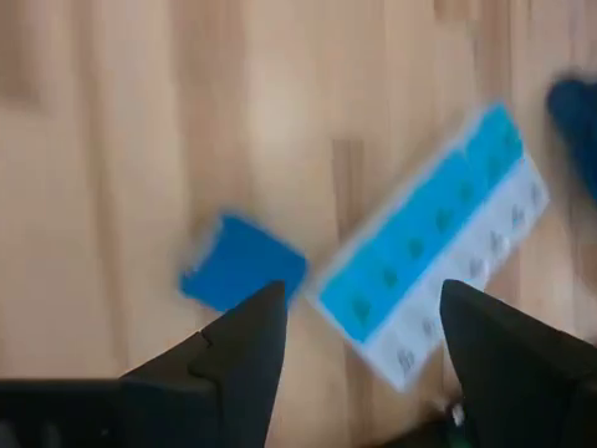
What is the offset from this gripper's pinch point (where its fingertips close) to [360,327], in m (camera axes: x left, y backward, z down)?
(-0.018, -0.127, 0.042)

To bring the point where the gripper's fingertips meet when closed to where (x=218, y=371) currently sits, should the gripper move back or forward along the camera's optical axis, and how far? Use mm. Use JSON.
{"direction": "back", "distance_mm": 47}

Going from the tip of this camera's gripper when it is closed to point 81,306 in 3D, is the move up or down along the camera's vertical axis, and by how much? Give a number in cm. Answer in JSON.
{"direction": "down", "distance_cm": 2.3}

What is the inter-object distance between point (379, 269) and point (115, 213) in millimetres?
149

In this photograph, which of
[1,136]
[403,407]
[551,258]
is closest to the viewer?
[1,136]

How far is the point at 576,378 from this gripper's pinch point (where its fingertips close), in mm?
58

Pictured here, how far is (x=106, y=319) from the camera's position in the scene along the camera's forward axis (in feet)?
0.705

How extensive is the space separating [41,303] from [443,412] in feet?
0.912

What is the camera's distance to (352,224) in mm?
267

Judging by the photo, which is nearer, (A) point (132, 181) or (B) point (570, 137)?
(A) point (132, 181)

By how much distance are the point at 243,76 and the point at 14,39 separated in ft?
0.347

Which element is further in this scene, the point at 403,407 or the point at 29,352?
the point at 403,407

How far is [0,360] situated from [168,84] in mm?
157

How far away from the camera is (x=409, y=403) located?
0.972 ft

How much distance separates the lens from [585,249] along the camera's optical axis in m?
0.368

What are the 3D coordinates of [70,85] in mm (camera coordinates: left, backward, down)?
(109, -201, -67)

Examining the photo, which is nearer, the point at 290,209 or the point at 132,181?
the point at 132,181

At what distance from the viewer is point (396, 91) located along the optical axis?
272 mm

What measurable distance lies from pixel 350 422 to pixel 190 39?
0.858 feet

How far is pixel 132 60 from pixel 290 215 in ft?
0.388

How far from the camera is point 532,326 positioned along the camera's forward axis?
2.86 inches

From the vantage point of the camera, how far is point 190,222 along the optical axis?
0.227 m

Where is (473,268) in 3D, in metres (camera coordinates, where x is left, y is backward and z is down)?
(-0.121, -0.269, 0.030)

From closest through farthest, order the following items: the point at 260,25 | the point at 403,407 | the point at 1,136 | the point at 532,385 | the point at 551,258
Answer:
the point at 532,385 < the point at 1,136 < the point at 260,25 < the point at 403,407 < the point at 551,258

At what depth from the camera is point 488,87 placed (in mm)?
305

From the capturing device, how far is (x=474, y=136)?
0.262 metres

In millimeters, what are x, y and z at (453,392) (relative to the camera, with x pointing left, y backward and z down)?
(-124, -311, 135)
